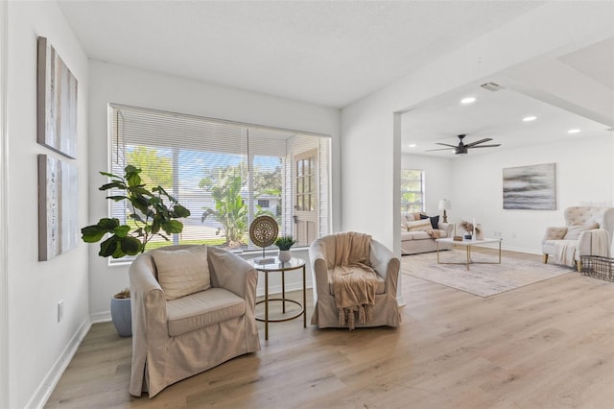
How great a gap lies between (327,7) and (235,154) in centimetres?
196

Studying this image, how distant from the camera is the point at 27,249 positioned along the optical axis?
5.19 feet

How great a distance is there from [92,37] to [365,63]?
2.39 m

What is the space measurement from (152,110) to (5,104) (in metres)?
1.70

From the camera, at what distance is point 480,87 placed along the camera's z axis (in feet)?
10.6

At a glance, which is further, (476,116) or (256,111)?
(476,116)

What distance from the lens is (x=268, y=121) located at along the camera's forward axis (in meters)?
3.60

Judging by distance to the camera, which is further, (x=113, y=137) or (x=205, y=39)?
(x=113, y=137)

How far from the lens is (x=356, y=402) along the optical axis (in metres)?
1.66

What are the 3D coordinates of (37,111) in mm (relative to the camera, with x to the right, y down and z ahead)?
(-1601, -551, 1706)

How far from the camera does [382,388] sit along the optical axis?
1788mm

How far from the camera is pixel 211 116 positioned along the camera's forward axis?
10.7 feet

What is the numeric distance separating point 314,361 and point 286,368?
214mm

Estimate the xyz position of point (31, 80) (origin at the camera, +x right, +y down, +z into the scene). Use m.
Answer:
(-1.59, -0.71, 1.65)

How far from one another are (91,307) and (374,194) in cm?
318

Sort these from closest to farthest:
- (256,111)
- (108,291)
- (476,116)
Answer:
(108,291), (256,111), (476,116)

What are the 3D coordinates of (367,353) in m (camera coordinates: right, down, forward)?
(0.47, 1.14, 2.20)

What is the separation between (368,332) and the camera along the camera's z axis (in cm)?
256

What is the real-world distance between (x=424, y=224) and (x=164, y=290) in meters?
6.13

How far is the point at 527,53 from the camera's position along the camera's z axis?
2.09 meters

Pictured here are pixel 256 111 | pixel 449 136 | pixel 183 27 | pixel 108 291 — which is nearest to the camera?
pixel 183 27

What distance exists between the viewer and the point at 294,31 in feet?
7.47
